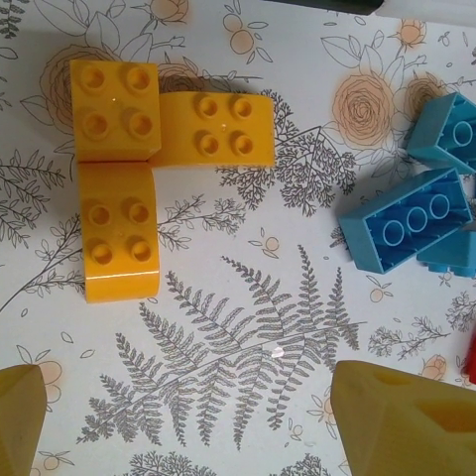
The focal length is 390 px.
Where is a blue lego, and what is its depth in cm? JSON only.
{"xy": [414, 215], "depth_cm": 20.2}
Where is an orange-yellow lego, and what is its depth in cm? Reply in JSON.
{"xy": [119, 223], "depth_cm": 16.1}
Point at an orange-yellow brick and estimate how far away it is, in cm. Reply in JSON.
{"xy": [114, 94], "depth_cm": 13.8}
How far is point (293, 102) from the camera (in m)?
0.200
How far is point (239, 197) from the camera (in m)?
0.195
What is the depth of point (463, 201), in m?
0.202
